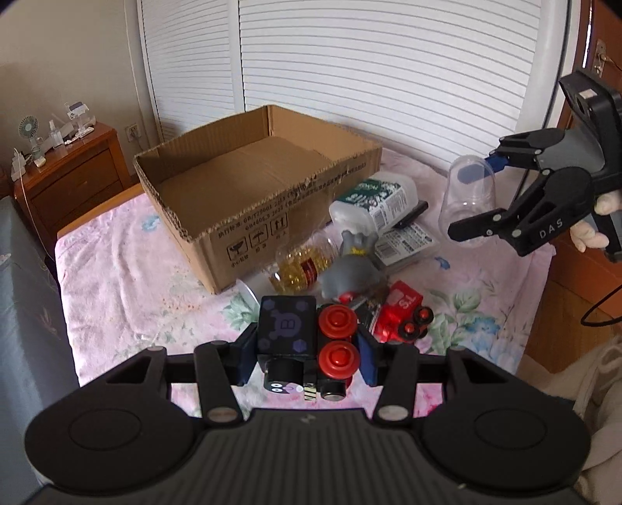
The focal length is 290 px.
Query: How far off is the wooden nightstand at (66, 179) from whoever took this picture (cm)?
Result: 75 cm
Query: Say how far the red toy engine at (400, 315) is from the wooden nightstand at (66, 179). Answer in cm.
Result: 115 cm
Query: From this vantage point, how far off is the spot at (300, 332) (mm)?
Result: 134 mm
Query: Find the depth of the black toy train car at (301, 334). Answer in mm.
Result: 133 mm
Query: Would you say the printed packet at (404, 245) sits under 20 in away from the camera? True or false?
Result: true
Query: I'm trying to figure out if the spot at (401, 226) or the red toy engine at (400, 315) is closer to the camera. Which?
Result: the red toy engine at (400, 315)
